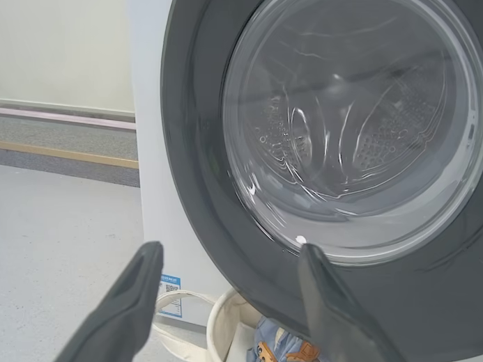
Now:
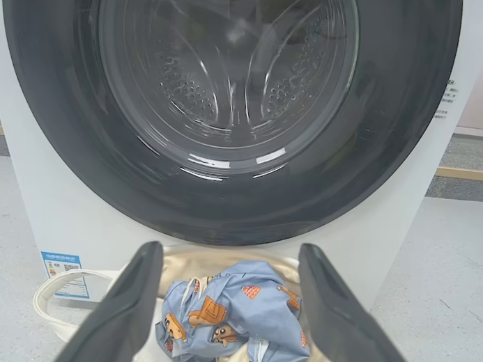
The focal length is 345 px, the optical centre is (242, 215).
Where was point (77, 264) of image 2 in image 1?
[178, 285]
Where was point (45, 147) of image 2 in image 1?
[169, 182]
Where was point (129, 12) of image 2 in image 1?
[254, 75]
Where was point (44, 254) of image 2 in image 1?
hidden
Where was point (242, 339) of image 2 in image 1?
out of view
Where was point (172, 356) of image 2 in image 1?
out of view
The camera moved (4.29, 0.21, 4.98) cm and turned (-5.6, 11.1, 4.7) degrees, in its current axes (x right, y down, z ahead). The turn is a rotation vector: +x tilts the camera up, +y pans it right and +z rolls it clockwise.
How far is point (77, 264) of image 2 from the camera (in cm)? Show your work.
Same point in image 1: (178, 285)
Lens distortion: small
Corrected for the turn = (178, 285) rotated by (5.6, -11.1, -4.7) degrees = (112, 261)
Shift in x = 112 − 77 = 35 px
Pixels from centre = 112 − 242 = -130 px
Depth = (focal length × move right − pixels from centre × move ahead) / shift = (345 × 4.29 − (-130) × 4.98) / 35 = (1480.05 − (-647.4)) / 35 = 2127.45 / 35 = 60.8 cm
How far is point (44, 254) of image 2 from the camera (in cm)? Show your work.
Same point in image 1: hidden, so can't triangulate
Depth ≈ 61.3 cm
